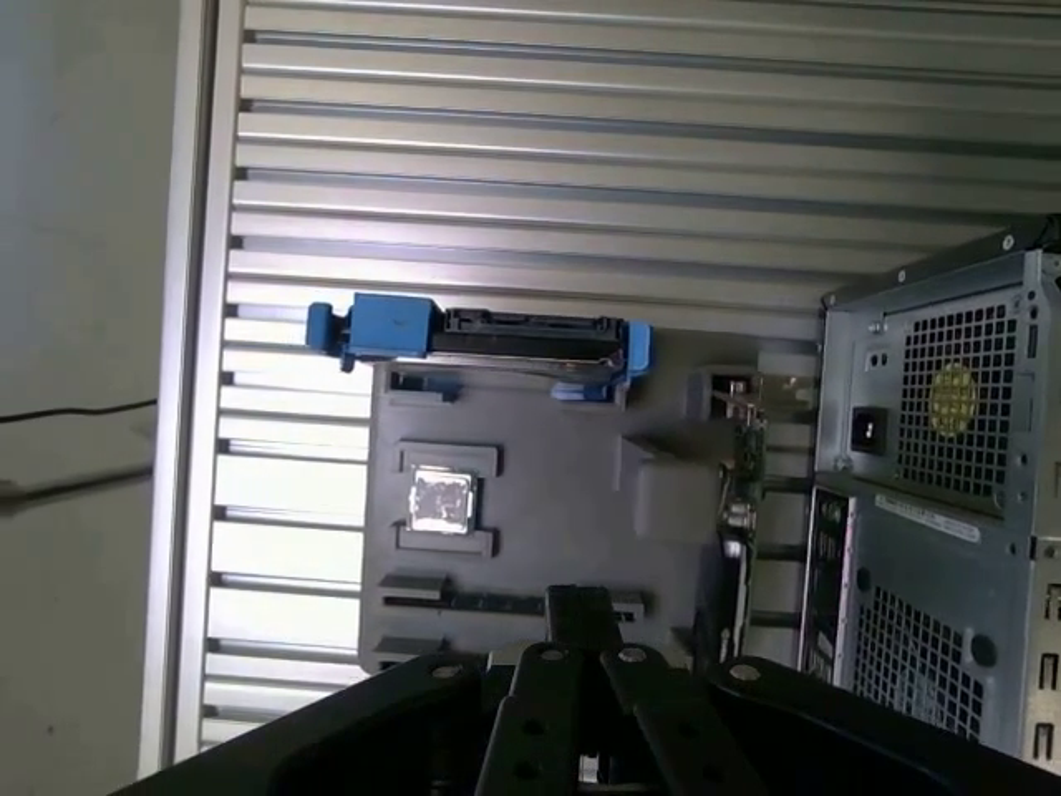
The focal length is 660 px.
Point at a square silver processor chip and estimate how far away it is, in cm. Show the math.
Position in the image: (443, 493)
Edges: (410, 500), (473, 500)
Apparent span = 473 - 410 = 63 px
Actual span ~ 3.5 cm
Distance = focal length * actual span / apparent span = 660 * 3.5 / 63 = 36.7 cm
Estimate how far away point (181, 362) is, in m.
0.379
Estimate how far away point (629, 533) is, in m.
0.370
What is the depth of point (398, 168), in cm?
37.7
